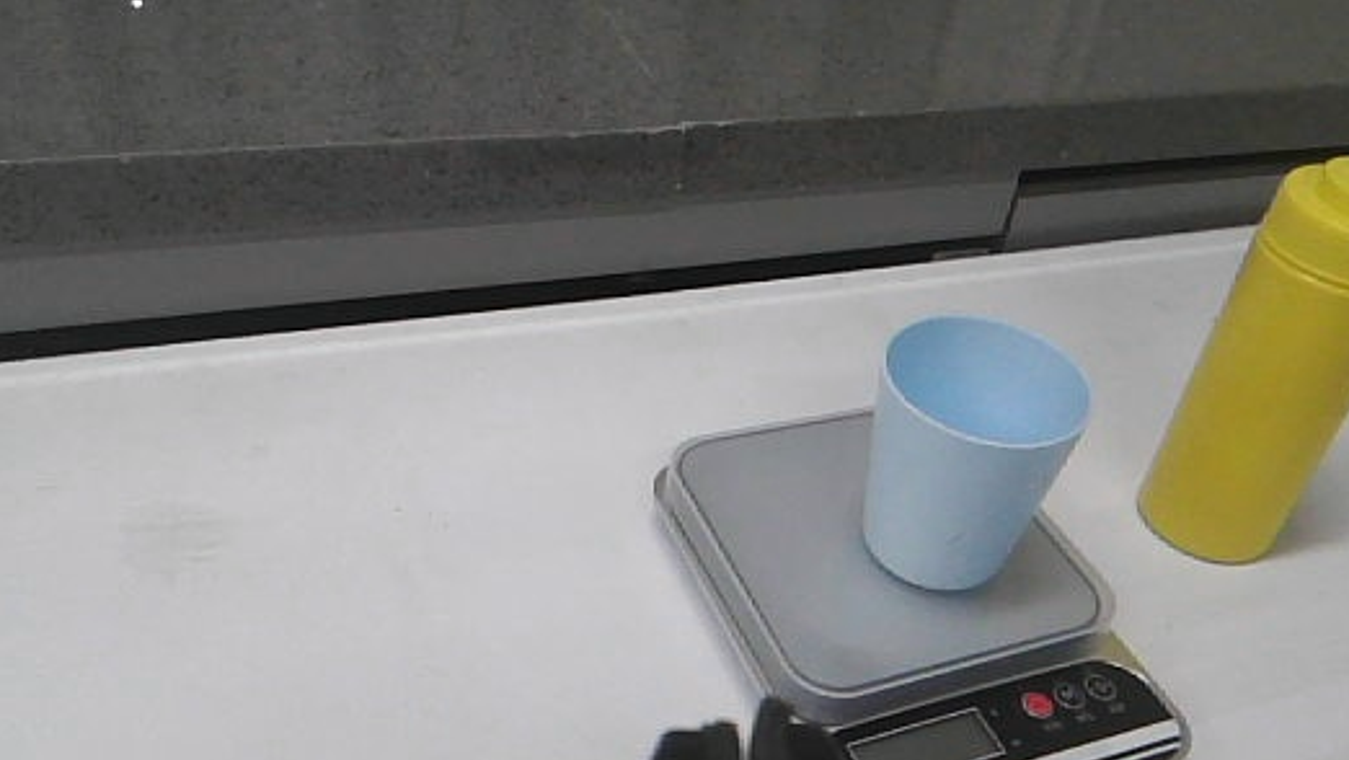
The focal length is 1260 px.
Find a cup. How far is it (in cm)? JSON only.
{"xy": [983, 407], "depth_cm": 48.1}
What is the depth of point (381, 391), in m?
0.583
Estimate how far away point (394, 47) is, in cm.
62.5
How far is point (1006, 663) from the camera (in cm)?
46.7
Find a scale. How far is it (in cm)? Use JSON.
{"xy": [993, 717], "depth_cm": 45.9}
